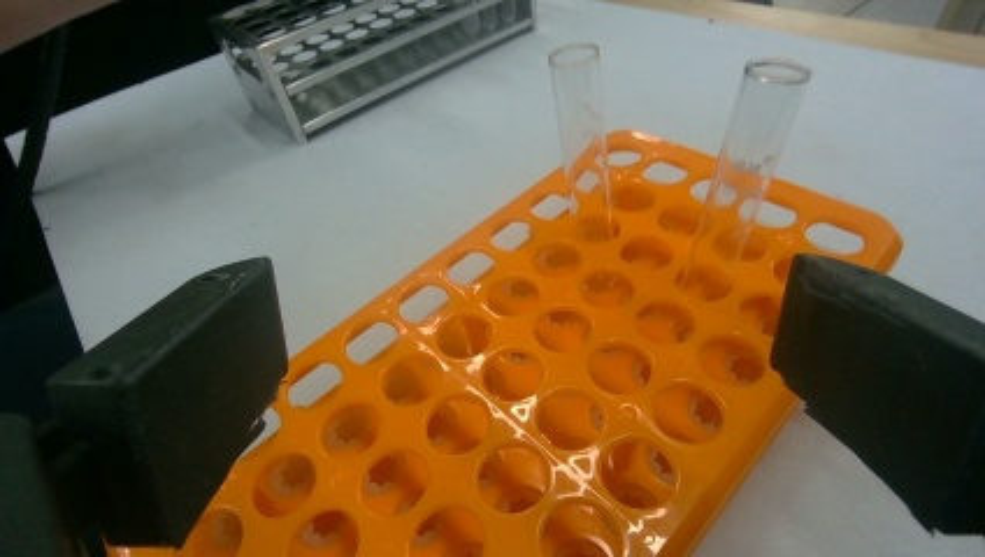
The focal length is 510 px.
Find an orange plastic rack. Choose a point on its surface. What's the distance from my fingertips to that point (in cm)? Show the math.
Where the fingertips would meet: pixel (531, 307), depth: about 11.2 cm
Orange plastic rack: pixel (549, 416), depth: about 14.5 cm
Forward = object depth - fingertip depth = 14.5 - 11.2 = 3.3 cm
Right of the fingertips: about 0.8 cm
Down from the fingertips: about 3.3 cm
Straight-line distance = sqrt(forward^2 + right^2 + down^2) = sqrt(3.3^2 + 0.8^2 + 3.3^2) = 4.7 cm
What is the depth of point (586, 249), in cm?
18.4
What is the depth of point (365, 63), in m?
0.38
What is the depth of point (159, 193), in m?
0.35
